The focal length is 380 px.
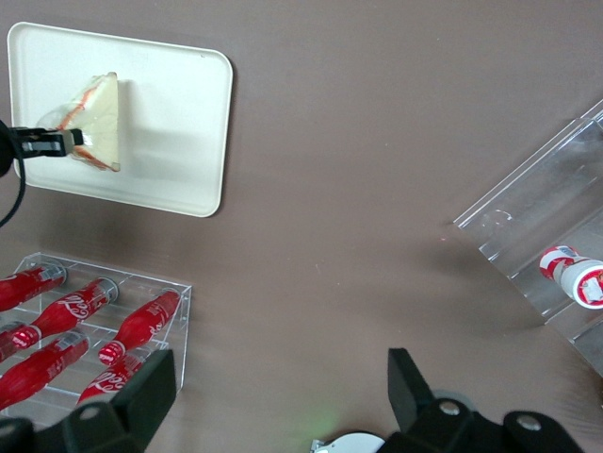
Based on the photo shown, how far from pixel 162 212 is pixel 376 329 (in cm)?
41.4

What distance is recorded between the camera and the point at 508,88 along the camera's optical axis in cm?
53.6

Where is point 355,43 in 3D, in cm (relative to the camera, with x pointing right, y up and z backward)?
(6.9, 25.8, -53.9)

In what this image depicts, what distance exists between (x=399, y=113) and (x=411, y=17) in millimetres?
128

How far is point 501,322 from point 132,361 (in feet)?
2.020

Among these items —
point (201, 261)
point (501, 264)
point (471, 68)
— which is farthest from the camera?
point (201, 261)

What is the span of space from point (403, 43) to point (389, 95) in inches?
2.80

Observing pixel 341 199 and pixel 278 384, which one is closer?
pixel 341 199

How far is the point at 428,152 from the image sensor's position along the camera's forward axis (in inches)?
22.33

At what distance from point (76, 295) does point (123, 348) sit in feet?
0.478

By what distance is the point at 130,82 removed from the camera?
22.86 inches

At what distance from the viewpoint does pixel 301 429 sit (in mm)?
700

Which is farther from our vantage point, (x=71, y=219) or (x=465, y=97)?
(x=71, y=219)

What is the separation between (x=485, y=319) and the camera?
0.622 metres

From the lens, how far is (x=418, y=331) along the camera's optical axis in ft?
2.094

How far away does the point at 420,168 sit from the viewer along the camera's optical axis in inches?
22.61

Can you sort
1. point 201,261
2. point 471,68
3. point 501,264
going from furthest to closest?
1. point 201,261
2. point 501,264
3. point 471,68

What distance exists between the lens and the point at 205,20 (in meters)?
0.551

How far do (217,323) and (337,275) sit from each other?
0.771 ft

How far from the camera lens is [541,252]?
576 millimetres

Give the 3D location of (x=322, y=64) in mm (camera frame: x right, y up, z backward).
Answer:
(23, 233, -549)

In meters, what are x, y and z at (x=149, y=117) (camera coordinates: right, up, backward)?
(-0.249, 0.168, -0.593)
